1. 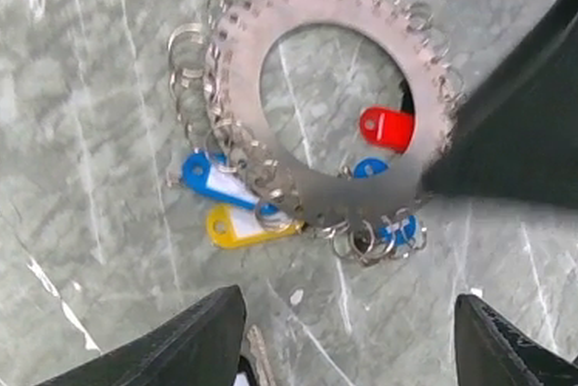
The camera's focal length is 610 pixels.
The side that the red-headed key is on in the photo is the right.
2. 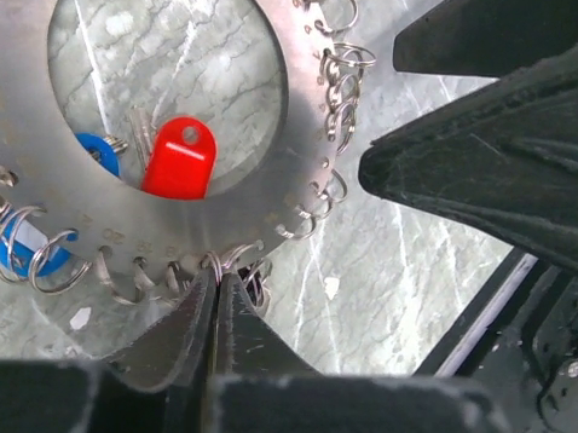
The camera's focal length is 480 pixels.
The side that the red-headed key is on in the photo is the left.
